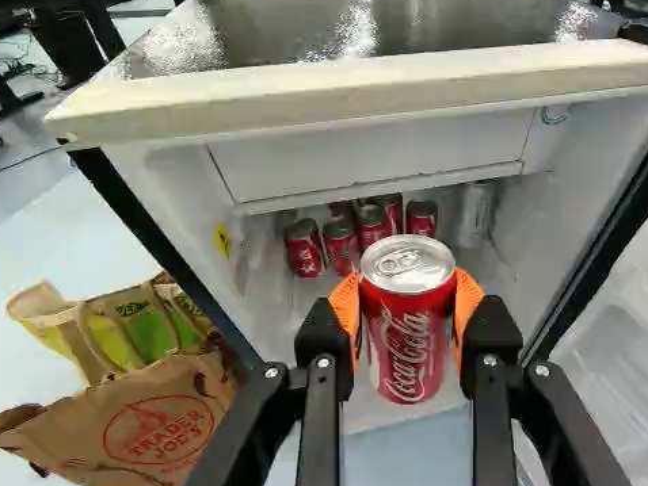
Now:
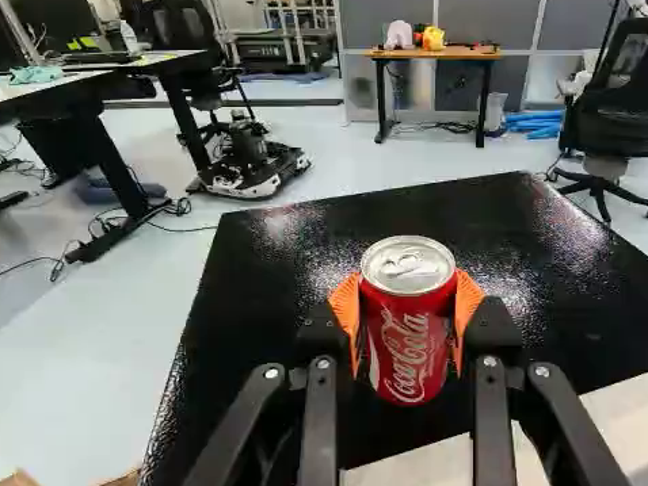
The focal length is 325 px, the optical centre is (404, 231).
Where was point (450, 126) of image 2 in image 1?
hidden
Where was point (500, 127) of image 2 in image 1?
hidden
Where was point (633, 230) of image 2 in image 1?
hidden
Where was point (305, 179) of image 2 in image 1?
hidden
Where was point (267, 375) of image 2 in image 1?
on the gripper
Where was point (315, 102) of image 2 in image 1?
hidden
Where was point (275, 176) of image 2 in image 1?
hidden
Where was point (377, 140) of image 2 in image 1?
hidden
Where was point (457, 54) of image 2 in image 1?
out of view
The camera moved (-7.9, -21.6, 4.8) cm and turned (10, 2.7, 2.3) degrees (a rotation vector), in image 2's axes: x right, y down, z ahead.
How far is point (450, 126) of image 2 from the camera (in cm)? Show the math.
Same point in image 1: hidden, so can't triangulate
Estimated depth: about 309.5 cm
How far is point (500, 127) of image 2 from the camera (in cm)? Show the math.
Same point in image 1: hidden, so can't triangulate
Estimated depth: about 283.7 cm
